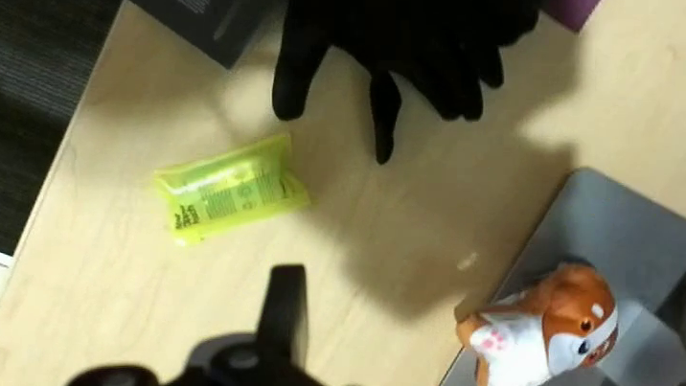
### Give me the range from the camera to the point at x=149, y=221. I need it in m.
0.494

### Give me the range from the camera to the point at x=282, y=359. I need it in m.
0.115

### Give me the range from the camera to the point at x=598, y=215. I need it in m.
0.566

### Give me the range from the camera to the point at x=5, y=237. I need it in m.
1.253

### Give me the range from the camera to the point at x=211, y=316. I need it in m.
0.532

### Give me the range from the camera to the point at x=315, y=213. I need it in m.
0.522

